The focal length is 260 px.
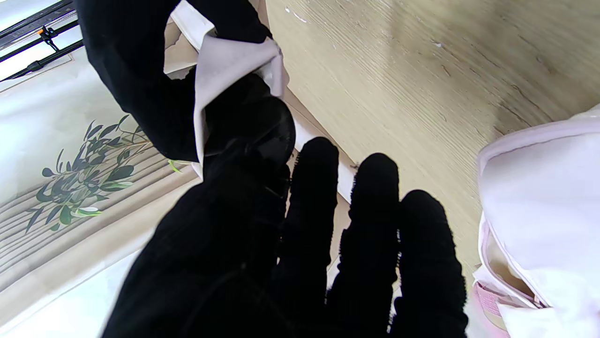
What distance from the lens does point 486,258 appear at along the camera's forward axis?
0.846ft

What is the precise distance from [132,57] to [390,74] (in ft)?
0.944

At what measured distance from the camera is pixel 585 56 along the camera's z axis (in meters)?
0.159

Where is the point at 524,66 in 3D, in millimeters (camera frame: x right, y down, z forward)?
(178, -81, 192)

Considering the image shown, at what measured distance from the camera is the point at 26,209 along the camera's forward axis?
505 mm

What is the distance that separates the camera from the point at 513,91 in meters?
0.208

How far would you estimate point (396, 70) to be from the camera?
0.307 meters

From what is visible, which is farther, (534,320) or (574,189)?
(534,320)

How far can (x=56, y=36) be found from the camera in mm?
923

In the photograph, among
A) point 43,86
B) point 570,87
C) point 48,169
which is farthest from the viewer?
point 43,86

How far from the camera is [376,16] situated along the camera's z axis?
289mm

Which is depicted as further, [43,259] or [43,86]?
[43,86]

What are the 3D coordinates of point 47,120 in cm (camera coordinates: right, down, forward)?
(-60.2, -13.2, 62.6)

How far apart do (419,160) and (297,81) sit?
344 mm

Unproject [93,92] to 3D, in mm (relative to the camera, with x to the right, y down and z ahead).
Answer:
(-521, -215, 675)

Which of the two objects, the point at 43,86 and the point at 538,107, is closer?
the point at 538,107

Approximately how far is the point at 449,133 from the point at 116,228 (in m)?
0.587

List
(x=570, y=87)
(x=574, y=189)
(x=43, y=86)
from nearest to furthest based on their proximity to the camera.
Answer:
(x=574, y=189) → (x=570, y=87) → (x=43, y=86)

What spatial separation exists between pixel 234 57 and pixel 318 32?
13.59 inches

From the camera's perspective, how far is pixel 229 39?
0.392 ft

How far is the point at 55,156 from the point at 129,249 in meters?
0.300

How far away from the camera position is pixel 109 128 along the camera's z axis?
60.9 centimetres

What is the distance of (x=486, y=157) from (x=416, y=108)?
0.155 meters
